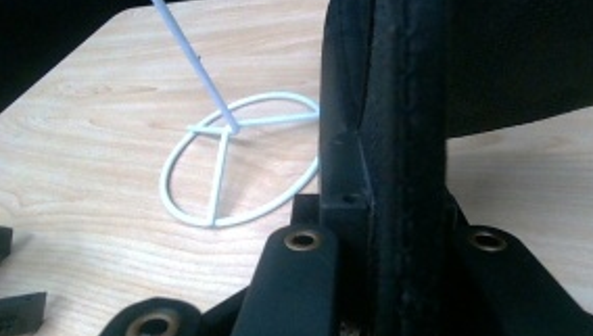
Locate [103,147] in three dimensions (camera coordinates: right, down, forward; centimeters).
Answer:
(-17.9, -2.0, 43.3)

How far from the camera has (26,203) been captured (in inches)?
16.21

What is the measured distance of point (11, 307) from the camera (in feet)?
0.920

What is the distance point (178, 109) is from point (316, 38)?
0.489 ft

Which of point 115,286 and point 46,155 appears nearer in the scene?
point 115,286

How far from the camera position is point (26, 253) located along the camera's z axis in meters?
0.363

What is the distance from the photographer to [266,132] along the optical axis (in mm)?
361

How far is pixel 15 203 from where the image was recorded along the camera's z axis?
0.417 metres

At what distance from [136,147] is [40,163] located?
0.113 meters

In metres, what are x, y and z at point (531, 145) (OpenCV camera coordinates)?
(0.141, -0.014, 0.263)

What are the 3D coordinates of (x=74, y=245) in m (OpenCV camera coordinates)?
(-0.165, 0.057, 0.350)

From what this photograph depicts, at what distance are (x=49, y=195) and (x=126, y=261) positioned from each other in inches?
5.52

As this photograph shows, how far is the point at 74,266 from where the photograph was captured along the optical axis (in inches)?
13.17

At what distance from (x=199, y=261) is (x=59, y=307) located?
10.0 centimetres

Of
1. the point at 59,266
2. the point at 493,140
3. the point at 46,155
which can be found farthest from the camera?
the point at 46,155

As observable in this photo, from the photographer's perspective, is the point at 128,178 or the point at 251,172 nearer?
the point at 251,172

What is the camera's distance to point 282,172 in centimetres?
32.3

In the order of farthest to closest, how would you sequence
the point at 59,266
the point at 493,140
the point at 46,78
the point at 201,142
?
the point at 46,78 > the point at 201,142 > the point at 59,266 > the point at 493,140

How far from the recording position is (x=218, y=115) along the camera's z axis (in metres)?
0.398

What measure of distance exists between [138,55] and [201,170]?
270 millimetres

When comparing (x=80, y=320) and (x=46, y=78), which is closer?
(x=80, y=320)

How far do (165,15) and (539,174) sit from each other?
0.230 m

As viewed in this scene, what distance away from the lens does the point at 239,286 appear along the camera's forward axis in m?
0.270
